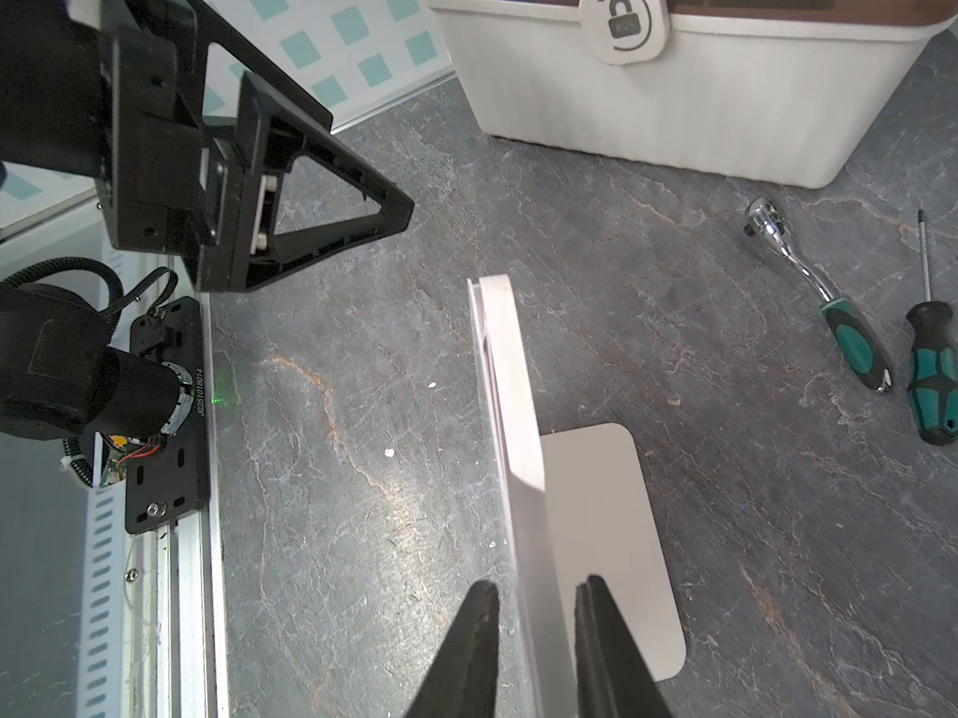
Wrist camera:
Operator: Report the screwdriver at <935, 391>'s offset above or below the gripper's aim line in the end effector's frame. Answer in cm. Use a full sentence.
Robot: The up/down move of the end effector in its own frame that lines it up with the screwdriver at <935, 391> is 4.1 cm down.
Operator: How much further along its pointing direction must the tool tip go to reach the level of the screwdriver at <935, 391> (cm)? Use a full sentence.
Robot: Along where the gripper points, the separation between its tips and the screwdriver at <935, 391> is 17.1 cm.
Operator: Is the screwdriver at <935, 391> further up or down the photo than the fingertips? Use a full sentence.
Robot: In the photo, the screwdriver at <935, 391> appears further up.
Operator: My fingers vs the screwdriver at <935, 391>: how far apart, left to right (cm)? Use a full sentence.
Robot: Centering the tool tip on the screwdriver at <935, 391> calls for a sideways translation of 24.6 cm right.
